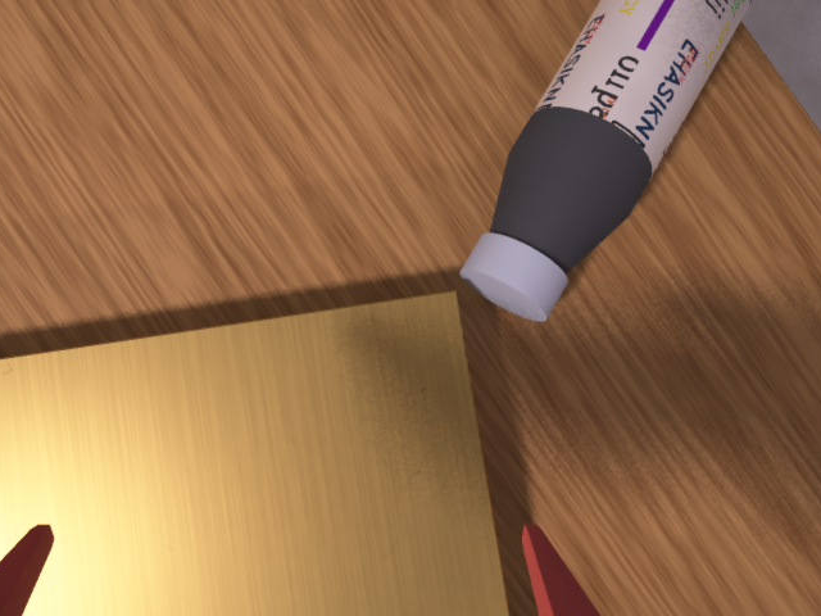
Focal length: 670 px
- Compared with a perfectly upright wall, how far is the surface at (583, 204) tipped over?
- 70°
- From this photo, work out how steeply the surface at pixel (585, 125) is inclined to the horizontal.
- 23°
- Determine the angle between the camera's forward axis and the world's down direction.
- 10°
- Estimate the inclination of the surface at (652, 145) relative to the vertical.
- 52°
